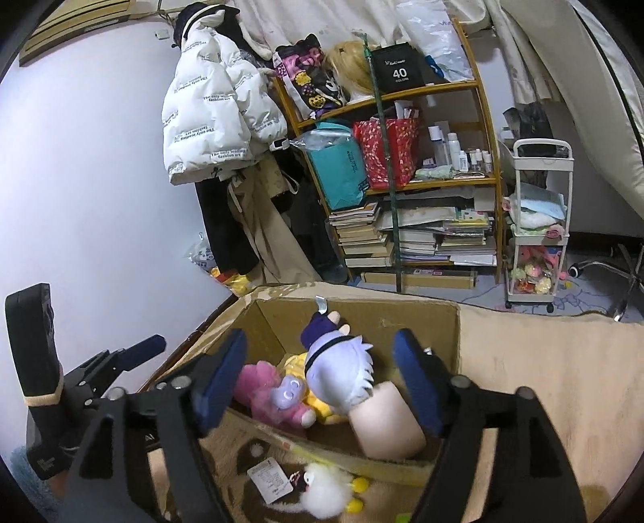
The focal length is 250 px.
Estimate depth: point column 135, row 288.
around 92.6 cm
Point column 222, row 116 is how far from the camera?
around 62.7 cm
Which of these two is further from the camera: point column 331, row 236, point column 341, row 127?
point column 331, row 236
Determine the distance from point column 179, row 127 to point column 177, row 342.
around 102.1 cm
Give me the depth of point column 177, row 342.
around 110.3 cm
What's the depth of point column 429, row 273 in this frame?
around 97.5 cm
